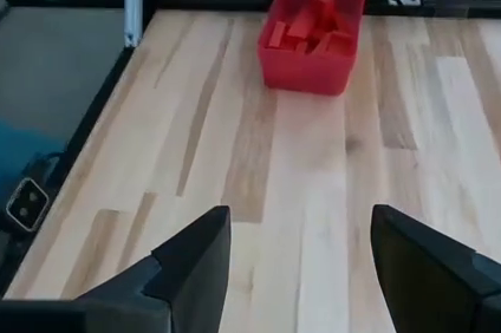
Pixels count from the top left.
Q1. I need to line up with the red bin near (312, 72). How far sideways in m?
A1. Right 0.055 meters.

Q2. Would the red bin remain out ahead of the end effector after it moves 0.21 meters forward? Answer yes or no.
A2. Yes.

